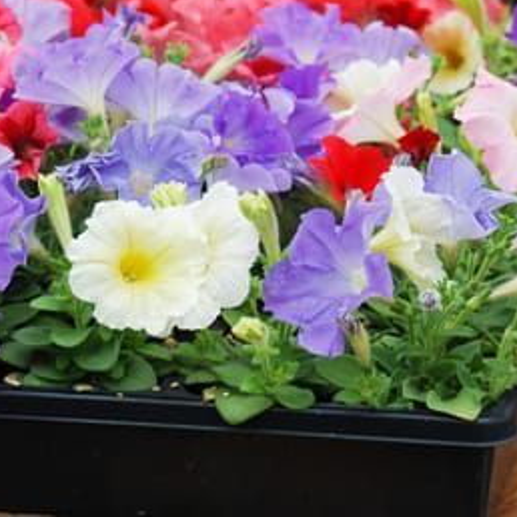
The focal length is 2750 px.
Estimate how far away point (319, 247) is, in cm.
115.0
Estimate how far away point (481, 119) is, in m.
1.251
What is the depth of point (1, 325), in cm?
121.1
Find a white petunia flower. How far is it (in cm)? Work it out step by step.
Position in the image: (221, 255)
Endpoints: (207, 325), (229, 185)
Apparent span = sqrt((229 - 207)^2 + (325 - 185)^2) = 142 px
Physical span ≈ 6.1 cm
Depth = focal length * physical span / apparent span = 2750 * 6.1 / 142 = 118.1 cm
